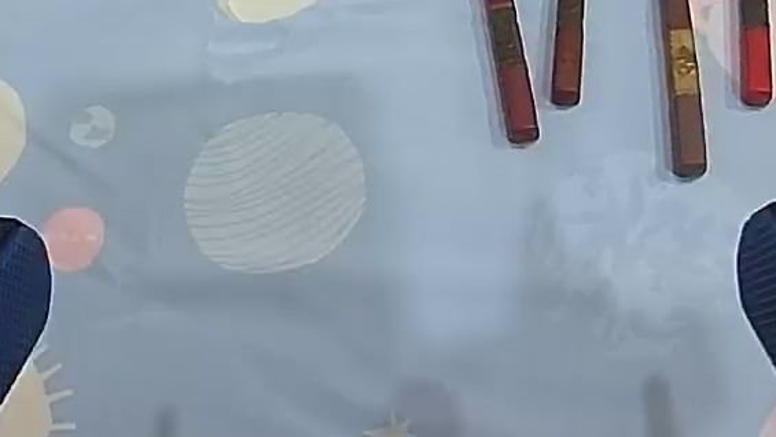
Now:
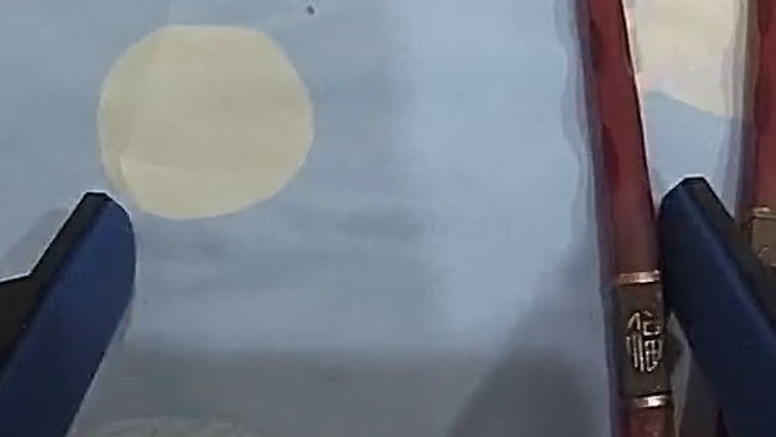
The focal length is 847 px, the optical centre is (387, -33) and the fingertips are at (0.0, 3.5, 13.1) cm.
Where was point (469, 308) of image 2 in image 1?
[416, 39]
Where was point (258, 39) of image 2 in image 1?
out of view
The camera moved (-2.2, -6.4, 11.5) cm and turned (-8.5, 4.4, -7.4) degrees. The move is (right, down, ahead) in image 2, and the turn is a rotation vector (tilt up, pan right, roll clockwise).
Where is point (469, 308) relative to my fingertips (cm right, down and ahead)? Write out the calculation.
In image 1: (416, 39)
Lens distortion: large, but it has little effect on this depth
Corrected for the turn = (416, 39) rotated by (8.5, -4.4, 7.4) degrees = (350, -88)
Shift in y = -88 - 308 = -396 px
Pixels from centre = -88 - (-33) = -55 px
Depth = (focal length · move down - pixels from centre · move ahead) / shift = (847 · (-6.4) - (-55) · 11.5) / (-396) = (-5420.8 - (-632.5)) / (-396) = -4788.3 / (-396) = 12.1 cm
Right of the camera ≈ 1.2 cm
Down from the camera ≈ 5.2 cm
Offset = (right, down, depth) - fingertips = (1.2, 5.2, 12.1) - (0.0, 3.5, 13.1) = (1.2, 1.7, -1.0) cm
Between the fingers? maybe
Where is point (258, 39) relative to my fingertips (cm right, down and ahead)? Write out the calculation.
In image 1: out of view, so can't triangulate
Depth by eye ≈ 13.8 cm
Right of the camera = (x - centre x) · depth / focal length = (258 - 387) · 13.8 / 847 = -2.1 cm
Down from the camera = (y - centre y) · depth / focal length = (39 - (-33)) · 13.8 / 847 = 1.2 cm
Offset = (right, down, depth) - fingertips = (-2.1, 1.2, 13.8) - (0.0, 3.5, 13.1) = (-2.1, -2.3, 0.7) cm
Between the fingers? no
